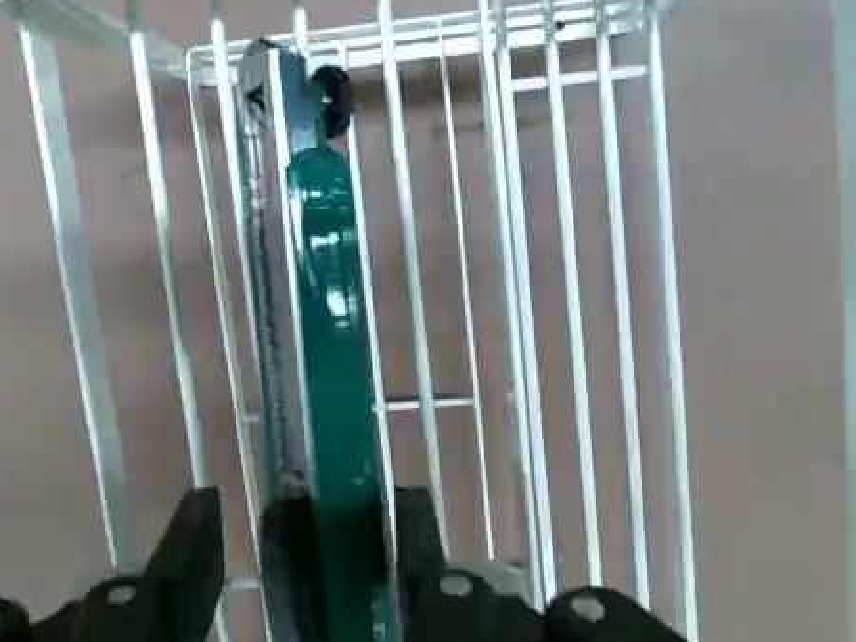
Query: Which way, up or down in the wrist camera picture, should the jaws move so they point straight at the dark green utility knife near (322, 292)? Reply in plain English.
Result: I'd say up.
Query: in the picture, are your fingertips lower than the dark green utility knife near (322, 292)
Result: Yes.
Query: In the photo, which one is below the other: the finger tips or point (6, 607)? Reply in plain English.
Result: Point (6, 607) appears below the finger tips in the photo.
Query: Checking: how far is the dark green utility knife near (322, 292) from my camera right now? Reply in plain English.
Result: It's 15.0 centimetres away.
